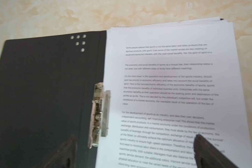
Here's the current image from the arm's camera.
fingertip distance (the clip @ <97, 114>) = 0.129 meters
